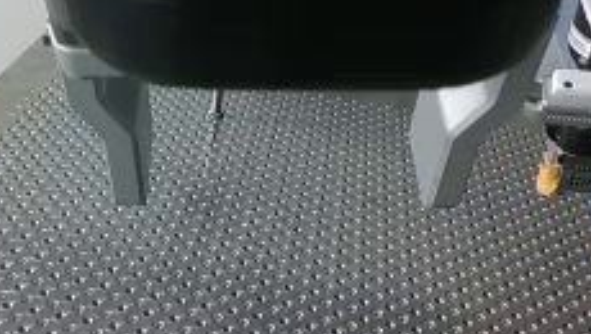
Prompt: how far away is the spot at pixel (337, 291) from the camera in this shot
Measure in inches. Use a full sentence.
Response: Relative to the camera, the spot at pixel (337, 291) sits at a depth of 24.9 in.

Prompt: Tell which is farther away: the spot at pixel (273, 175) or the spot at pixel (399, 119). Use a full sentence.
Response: Of the spot at pixel (273, 175) and the spot at pixel (399, 119), the more remote from the camera is the spot at pixel (399, 119).

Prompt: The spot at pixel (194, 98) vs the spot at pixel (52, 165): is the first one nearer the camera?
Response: nope

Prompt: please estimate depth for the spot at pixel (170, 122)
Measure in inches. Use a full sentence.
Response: Seen from the camera, the spot at pixel (170, 122) lies at a depth of 32.6 in.

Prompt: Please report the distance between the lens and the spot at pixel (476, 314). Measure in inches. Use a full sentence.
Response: In camera coordinates, the spot at pixel (476, 314) has a depth of 25.1 in.

